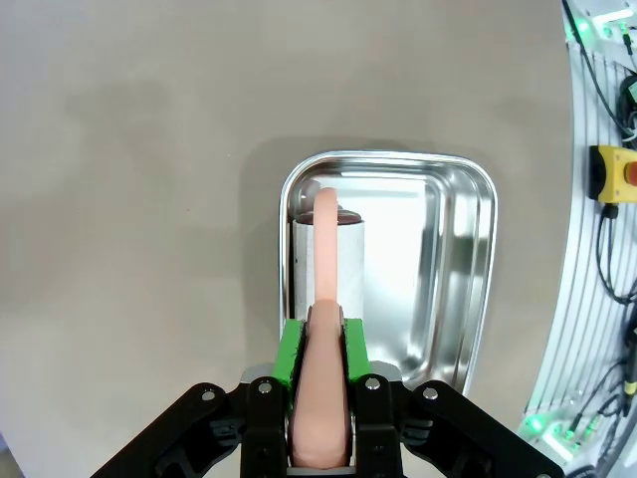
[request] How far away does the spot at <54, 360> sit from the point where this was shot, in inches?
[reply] It's roughly 10in from the lens.
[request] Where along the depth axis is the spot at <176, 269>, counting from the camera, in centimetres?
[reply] The camera is 24cm from the spot at <176, 269>.
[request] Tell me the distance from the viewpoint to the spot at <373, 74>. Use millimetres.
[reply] I'd estimate 226mm.
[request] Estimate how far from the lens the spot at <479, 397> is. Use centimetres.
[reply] Somewhere near 29cm.
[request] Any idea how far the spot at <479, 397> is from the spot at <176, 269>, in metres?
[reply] It comes to 0.28m.
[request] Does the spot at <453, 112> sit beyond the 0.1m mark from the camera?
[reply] yes
